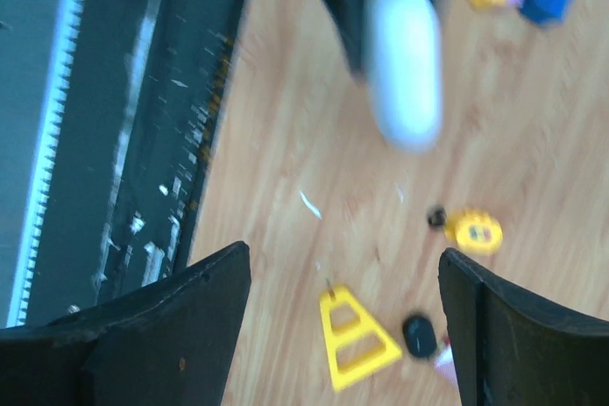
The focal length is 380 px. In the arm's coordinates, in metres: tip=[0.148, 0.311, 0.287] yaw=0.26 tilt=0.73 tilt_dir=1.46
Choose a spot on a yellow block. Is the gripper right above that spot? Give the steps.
Yellow block: at (348, 373)
Where the gripper would land: (278, 175)
Offset right in the picture ≈ 0.071 m
Offset up in the picture ≈ -0.244 m
Picture right, in the arm's axes = (cos(yaw), sin(yaw)) = (cos(0.26), sin(0.26)) = (0.966, 0.257)
Picture up, in the arm's axes = (-sin(yaw), cos(yaw)) = (-0.257, 0.966)
Move = offset right · picture right + offset up · picture up = 0.071 · (0.966, 0.257) + (-0.244) · (-0.257, 0.966) = (0.131, -0.217) m
Target = tip + move = (0.148, 0.311) + (0.131, -0.217) = (0.279, 0.094) m
Length of the move = √(0.131² + (-0.217)²) = 0.253 m
Lined up (within 0.02 m)? 0.253 ≥ 0.02, so no
